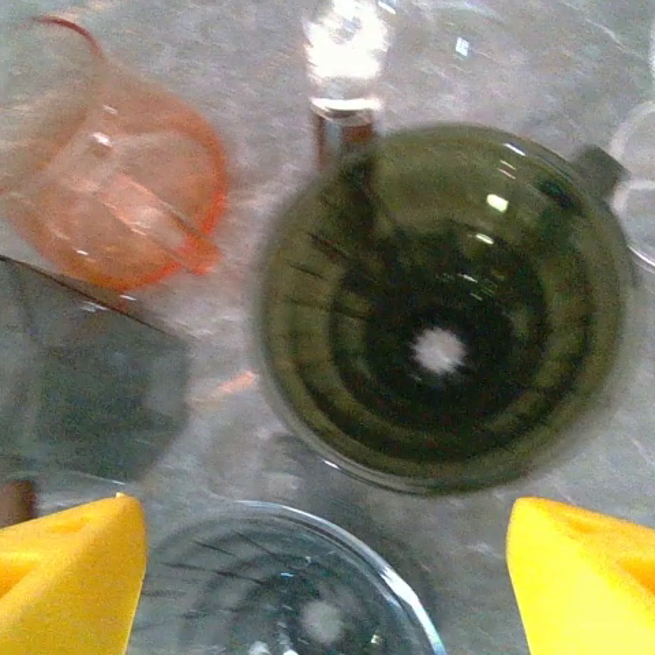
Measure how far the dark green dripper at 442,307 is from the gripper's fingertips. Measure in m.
Approx. 0.144 meters
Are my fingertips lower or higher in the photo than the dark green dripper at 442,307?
Lower
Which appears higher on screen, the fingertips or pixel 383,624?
The fingertips
